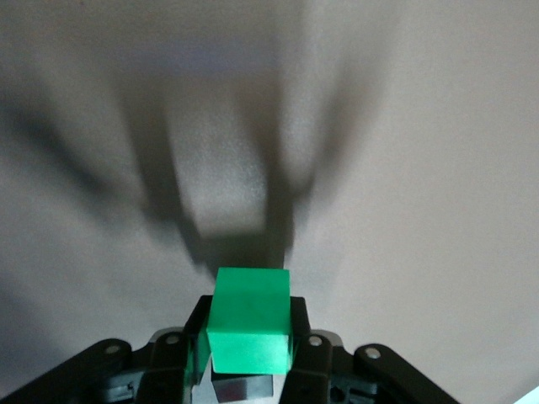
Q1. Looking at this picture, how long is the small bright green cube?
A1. about 4.6 centimeters

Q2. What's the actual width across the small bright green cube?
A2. about 3.3 centimeters

